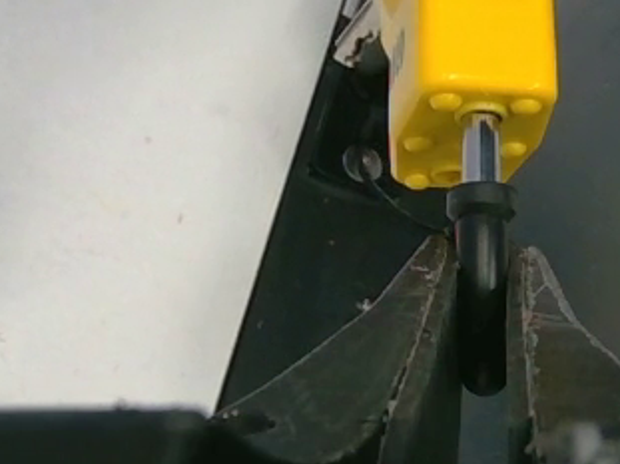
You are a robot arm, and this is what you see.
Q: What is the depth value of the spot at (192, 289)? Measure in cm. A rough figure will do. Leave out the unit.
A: 57
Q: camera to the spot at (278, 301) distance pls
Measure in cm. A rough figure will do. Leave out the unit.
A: 59
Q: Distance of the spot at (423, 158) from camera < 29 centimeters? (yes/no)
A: yes
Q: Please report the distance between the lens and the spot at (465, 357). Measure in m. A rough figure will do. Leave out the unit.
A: 0.13
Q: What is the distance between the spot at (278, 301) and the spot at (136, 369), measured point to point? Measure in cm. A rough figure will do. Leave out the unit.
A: 9
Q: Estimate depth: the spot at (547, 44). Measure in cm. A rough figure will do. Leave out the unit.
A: 13
